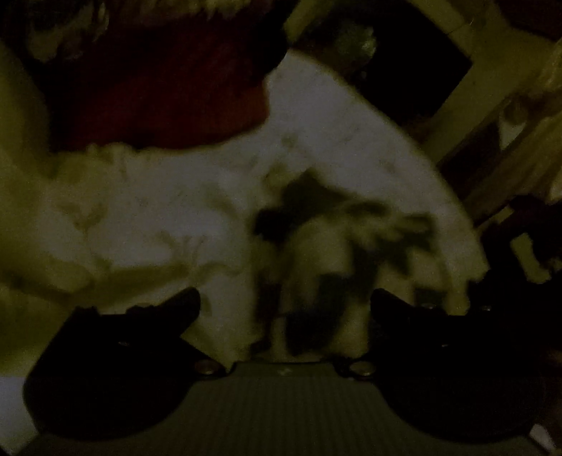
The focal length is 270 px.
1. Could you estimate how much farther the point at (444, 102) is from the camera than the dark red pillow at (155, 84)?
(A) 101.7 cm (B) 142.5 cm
B
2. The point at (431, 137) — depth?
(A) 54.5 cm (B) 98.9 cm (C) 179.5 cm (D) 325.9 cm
C
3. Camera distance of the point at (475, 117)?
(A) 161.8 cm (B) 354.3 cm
A
